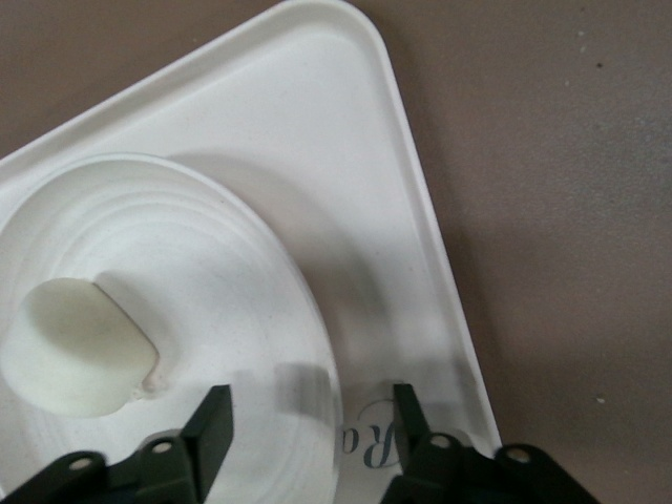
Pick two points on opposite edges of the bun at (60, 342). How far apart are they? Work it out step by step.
Real size ≈ 5.9 cm
Endpoints: (21, 303), (124, 406)
Apparent size = √((124 − 21)² + (406 − 303)²) = 146 px
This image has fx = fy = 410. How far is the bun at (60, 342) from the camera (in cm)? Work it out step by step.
Distance from the camera = focal length × real size / apparent size = 410 × 5.9 / 146 = 16.6 cm
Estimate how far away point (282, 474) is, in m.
0.173
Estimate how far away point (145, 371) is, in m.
0.184
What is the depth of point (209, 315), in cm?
18.0
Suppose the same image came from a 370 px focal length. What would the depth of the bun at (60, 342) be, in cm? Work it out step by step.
Distance from the camera = focal length × real size / apparent size = 370 × 5.9 / 146 = 15.0 cm
